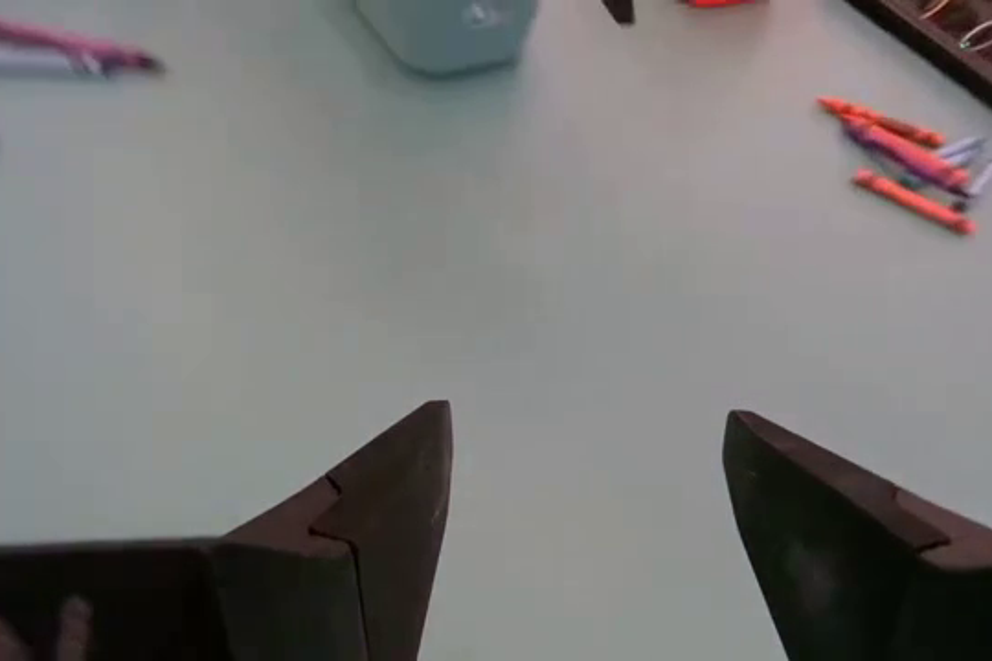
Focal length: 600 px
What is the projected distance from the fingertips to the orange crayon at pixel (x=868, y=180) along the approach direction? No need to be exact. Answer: 294 millimetres
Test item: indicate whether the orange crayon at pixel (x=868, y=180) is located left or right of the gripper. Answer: right
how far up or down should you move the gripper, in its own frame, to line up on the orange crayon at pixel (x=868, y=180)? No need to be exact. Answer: up 15 millimetres
